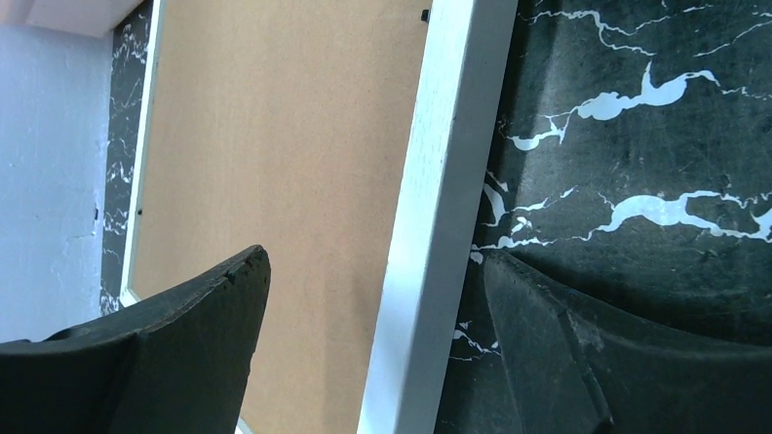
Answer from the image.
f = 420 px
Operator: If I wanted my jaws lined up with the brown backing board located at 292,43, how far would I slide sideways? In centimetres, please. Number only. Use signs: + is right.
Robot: -4.5
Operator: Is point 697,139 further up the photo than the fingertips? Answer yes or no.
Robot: yes
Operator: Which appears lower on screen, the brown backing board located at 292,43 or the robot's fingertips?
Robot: the robot's fingertips
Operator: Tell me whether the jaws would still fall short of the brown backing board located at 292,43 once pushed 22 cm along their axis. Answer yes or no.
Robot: no
